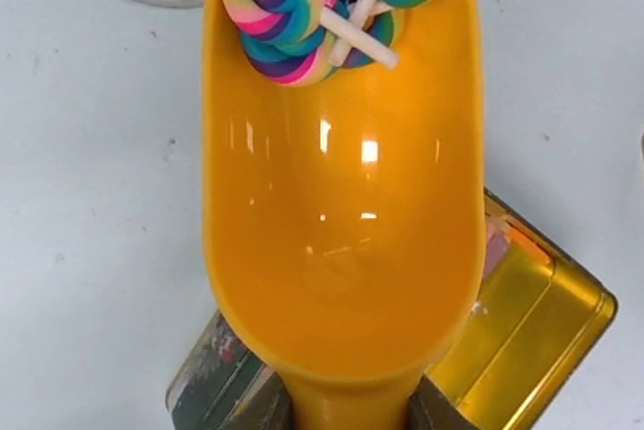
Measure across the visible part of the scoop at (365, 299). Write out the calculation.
Physical size ≈ 4.5 cm
Endpoints: (218, 299), (474, 299)
Apparent size = 474 - 218 = 256 px
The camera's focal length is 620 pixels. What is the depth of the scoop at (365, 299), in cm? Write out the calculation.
Depth = focal length · physical size / apparent size = 620 · 4.5 / 256 = 10.9 cm
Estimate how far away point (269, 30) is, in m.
0.110
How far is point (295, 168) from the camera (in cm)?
11.8
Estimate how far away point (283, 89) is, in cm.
11.8
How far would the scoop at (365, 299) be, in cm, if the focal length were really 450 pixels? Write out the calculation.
Depth = focal length · physical size / apparent size = 450 · 4.5 / 256 = 7.9 cm
